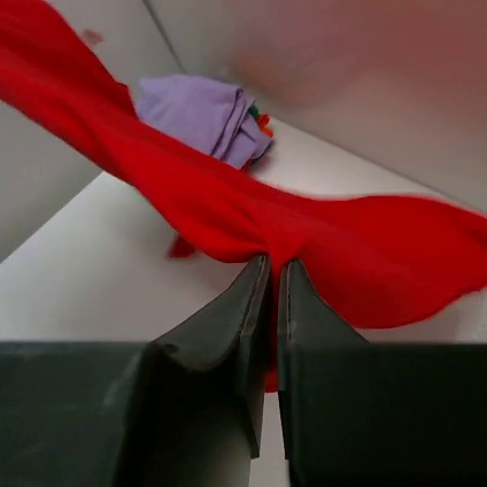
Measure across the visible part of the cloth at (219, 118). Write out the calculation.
Physical span ~ 27.2 cm
Opposite edges: (141, 79), (269, 144)
Apparent span = sqrt((269 - 141)**2 + (144 - 79)**2) = 144 px
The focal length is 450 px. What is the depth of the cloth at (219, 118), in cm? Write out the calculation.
Distance from the camera = focal length * physical span / apparent span = 450 * 27.2 / 144 = 85.0 cm
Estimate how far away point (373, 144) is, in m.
0.72
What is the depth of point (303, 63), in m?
0.68
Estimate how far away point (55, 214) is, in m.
0.90
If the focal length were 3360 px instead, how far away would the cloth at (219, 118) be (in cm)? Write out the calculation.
Distance from the camera = focal length * physical span / apparent span = 3360 * 27.2 / 144 = 634.7 cm
